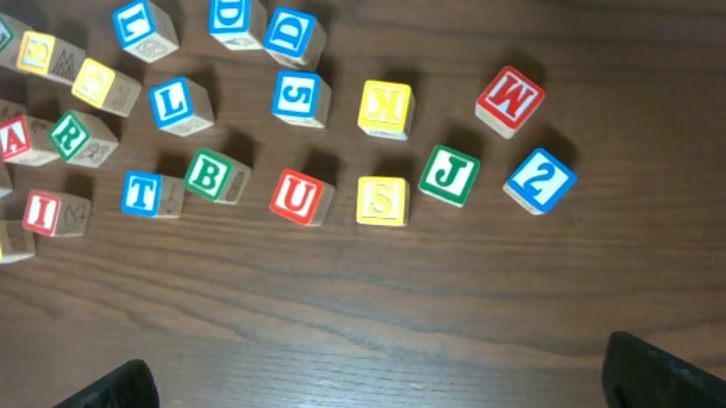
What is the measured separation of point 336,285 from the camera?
321mm

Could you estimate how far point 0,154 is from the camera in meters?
0.352

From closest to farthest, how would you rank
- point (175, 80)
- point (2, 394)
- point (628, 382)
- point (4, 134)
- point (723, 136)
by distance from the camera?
point (628, 382) < point (723, 136) < point (175, 80) < point (4, 134) < point (2, 394)

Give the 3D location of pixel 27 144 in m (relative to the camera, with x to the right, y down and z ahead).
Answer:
(-0.257, -0.045, 0.346)

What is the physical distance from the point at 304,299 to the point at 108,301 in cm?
16.5

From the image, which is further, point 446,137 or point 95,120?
point 95,120

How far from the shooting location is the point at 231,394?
0.333m

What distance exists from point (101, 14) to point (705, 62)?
1.454 ft

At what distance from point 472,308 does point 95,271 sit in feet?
0.968

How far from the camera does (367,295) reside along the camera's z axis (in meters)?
0.316

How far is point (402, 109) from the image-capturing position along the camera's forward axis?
0.288 metres

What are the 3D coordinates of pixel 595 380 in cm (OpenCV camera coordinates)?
(14.8, 11.3, 28.3)

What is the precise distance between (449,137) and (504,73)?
2.17 inches

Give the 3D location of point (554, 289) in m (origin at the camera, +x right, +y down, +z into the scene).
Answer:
(0.124, 0.056, 0.292)

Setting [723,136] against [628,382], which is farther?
[723,136]

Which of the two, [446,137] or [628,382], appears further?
[446,137]

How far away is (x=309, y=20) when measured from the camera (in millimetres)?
305

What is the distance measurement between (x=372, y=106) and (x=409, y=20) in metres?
0.078

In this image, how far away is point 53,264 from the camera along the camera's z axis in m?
0.371

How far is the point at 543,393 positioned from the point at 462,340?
61 millimetres

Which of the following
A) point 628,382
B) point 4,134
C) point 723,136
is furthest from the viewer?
point 4,134

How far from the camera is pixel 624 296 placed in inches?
11.13

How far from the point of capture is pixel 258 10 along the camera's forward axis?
325mm
